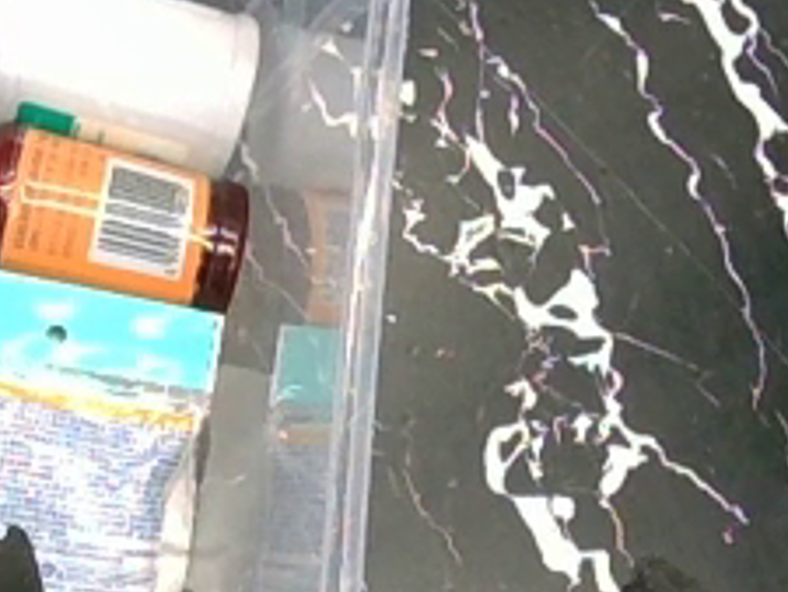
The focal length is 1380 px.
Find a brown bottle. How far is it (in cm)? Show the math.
Position in the image: (22, 201)
Endpoints: (29, 270), (58, 137)
Apparent size = √((58 − 29)² + (270 − 137)²) = 136 px
Physical size ≈ 3.4 cm
Depth = focal length × physical size / apparent size = 1380 × 3.4 / 136 = 34.5 cm
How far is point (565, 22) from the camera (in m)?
0.435
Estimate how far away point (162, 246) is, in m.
0.338
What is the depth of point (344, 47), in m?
0.293
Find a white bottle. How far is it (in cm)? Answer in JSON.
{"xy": [124, 64], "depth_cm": 34.3}
